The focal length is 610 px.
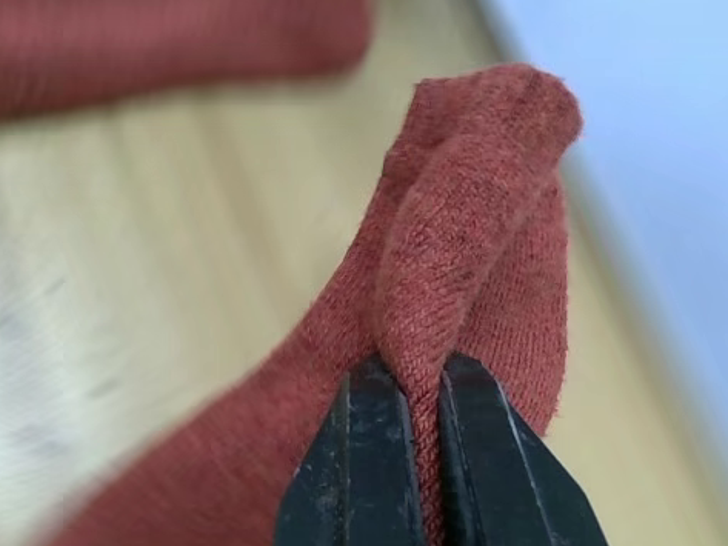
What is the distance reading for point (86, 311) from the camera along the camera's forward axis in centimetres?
16.6

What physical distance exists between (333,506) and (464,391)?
0.02m

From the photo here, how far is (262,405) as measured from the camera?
0.11 metres

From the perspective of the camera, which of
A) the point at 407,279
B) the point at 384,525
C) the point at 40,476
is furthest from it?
the point at 40,476

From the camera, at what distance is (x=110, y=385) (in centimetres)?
15.8

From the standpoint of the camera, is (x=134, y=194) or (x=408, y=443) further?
(x=134, y=194)

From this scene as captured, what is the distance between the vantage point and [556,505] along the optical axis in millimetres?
63

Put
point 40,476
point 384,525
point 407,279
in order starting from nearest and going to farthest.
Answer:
point 384,525
point 407,279
point 40,476

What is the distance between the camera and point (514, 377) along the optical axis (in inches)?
4.22

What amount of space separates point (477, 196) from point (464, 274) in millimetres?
13

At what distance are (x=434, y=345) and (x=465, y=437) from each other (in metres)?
0.02

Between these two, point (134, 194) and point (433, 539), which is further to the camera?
point (134, 194)

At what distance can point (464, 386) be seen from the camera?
0.08 m

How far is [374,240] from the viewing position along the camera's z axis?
0.11 meters

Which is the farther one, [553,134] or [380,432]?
[553,134]

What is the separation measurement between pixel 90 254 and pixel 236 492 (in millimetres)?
102

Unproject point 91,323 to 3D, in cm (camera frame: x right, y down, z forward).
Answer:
(-7.5, 1.4, 16.5)

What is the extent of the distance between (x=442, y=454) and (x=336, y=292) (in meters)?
0.04

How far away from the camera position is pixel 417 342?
8.3 centimetres

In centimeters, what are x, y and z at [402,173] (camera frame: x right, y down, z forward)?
(0.7, -1.8, 11.2)

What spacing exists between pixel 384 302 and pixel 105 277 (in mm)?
113

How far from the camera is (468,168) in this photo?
95 millimetres

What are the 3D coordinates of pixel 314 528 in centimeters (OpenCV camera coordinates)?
(-0.5, 2.7, 6.1)
